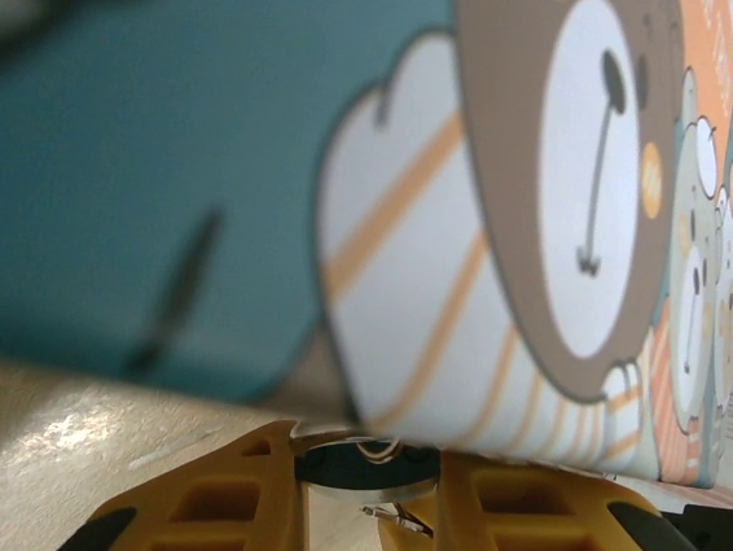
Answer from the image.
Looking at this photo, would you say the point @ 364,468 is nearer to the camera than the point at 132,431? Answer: yes
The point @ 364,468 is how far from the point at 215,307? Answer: 5.1 cm
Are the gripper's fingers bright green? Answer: No
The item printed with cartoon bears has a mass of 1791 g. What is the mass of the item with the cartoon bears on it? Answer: 1791 g
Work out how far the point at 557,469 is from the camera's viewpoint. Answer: 7.2 cm
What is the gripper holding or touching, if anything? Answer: Possibly the item printed with cartoon bears; contact isn't clear
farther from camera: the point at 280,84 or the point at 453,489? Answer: the point at 453,489
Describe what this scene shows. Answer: A close view from a gripper shows a printed surface with cartoon bears on teal and orange backgrounds filling most of the frame. The largest bear is brown with a white muzzle and wears white and orange stripes. Below it are two yellow-orange gripper fingers with black tips, over a pale, shiny surface.
